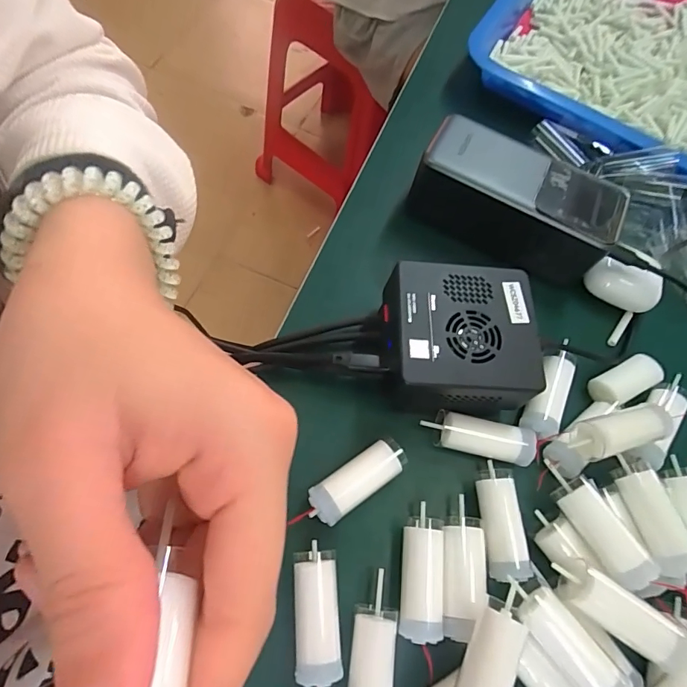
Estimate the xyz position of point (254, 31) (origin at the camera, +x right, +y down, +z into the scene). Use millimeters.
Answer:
(-279, -978, 1400)

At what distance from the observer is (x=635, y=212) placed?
332 mm

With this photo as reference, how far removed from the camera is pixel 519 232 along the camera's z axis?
0.939 ft

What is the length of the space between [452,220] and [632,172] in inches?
5.74

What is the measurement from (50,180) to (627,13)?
21.56 inches

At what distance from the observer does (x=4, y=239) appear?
141mm

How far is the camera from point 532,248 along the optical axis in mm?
292

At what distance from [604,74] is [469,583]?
42.4 cm

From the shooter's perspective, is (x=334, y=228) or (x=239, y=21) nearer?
(x=334, y=228)

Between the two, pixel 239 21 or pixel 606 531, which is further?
pixel 239 21

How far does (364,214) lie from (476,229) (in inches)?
3.14

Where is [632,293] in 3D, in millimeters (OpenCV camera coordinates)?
(191, -33, 296)

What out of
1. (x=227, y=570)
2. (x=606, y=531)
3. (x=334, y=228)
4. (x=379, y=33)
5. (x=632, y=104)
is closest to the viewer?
(x=227, y=570)

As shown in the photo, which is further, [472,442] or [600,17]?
[600,17]

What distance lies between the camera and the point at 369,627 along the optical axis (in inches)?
8.19

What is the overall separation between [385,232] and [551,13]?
296mm

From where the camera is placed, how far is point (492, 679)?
18.1cm

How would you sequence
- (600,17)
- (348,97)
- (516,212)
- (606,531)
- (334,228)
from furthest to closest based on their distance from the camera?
1. (348,97)
2. (600,17)
3. (334,228)
4. (516,212)
5. (606,531)

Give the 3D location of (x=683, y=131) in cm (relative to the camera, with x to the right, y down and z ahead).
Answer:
(26.2, -16.3, 34.4)

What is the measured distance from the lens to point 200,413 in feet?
0.318

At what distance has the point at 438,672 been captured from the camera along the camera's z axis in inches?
8.15

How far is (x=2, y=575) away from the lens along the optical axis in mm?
254

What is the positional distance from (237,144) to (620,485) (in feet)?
4.727
